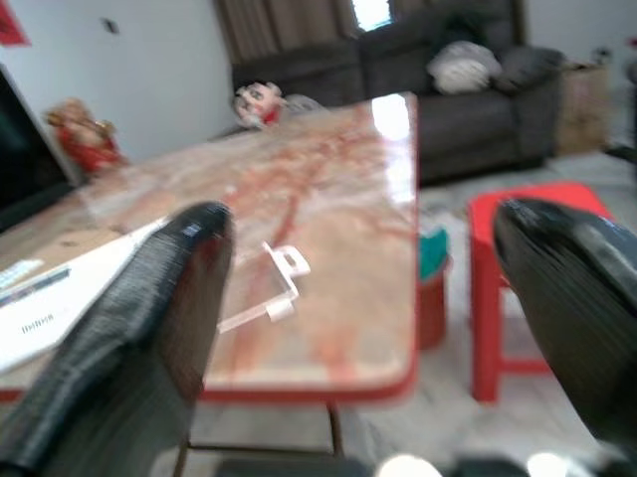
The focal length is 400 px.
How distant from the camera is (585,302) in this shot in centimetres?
6.8

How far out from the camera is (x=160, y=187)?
0.779m

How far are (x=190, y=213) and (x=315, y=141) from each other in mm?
683

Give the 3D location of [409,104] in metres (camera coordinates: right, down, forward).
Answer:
(0.187, -0.253, 0.800)

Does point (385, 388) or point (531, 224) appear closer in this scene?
point (531, 224)

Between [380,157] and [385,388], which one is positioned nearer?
[385,388]

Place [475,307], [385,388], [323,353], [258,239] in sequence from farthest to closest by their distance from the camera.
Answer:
[475,307]
[258,239]
[323,353]
[385,388]

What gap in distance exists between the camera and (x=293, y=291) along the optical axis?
30.3cm

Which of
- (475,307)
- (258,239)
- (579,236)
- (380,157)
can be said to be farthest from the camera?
(475,307)

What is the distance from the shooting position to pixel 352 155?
23.31 inches

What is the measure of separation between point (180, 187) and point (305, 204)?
358 mm

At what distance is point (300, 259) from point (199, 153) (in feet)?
2.370

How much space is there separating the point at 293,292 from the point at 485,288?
0.642 meters

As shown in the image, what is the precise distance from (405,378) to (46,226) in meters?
0.809

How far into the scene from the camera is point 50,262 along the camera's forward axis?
0.514 metres

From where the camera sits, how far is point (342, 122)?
0.828m

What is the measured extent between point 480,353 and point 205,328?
3.082 ft

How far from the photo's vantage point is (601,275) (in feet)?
0.210

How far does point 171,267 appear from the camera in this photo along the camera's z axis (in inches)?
2.58

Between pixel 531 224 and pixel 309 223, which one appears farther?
pixel 309 223

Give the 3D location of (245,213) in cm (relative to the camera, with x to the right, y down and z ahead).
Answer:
(-8.6, -2.3, 49.1)

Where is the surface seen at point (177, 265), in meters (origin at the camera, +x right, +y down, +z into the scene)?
(-0.023, 0.006, 0.066)

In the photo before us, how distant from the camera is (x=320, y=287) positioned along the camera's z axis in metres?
0.297
